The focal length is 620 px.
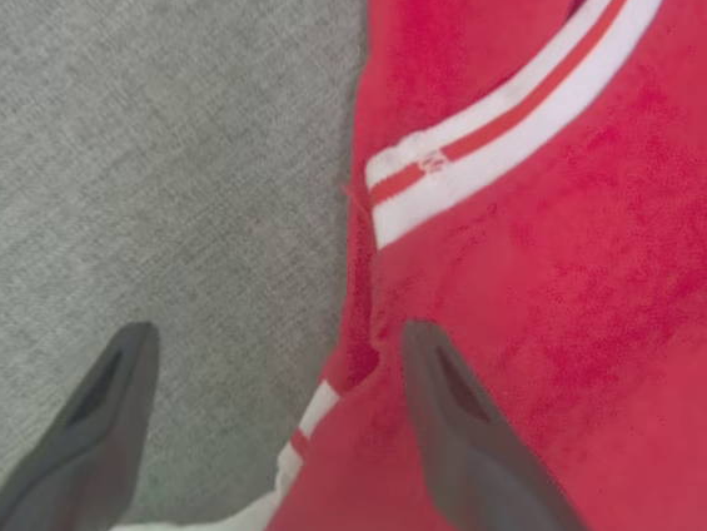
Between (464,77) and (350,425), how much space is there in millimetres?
83

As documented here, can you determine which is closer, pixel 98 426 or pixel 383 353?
pixel 98 426

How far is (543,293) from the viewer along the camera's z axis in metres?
0.14

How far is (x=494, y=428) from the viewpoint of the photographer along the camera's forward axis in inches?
3.18

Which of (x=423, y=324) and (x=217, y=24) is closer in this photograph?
(x=423, y=324)

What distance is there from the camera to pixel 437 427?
0.275ft

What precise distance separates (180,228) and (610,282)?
0.10 m

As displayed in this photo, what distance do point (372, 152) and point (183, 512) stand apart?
0.09m

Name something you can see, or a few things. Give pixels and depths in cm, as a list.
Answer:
- garment (633, 242): 14.7 cm

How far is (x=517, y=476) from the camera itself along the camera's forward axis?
7.3 cm

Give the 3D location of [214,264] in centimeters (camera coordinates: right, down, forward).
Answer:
(-3.2, 0.0, 13.7)

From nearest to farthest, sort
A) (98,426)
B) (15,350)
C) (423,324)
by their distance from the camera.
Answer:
1. (98,426)
2. (423,324)
3. (15,350)

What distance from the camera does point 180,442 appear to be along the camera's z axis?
13.3cm

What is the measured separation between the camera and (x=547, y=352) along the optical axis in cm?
14.2

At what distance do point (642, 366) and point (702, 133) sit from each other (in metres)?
0.06

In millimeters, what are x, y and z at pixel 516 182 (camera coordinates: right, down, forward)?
(36, -19, 143)

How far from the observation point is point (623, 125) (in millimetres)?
150

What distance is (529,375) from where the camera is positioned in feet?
0.46
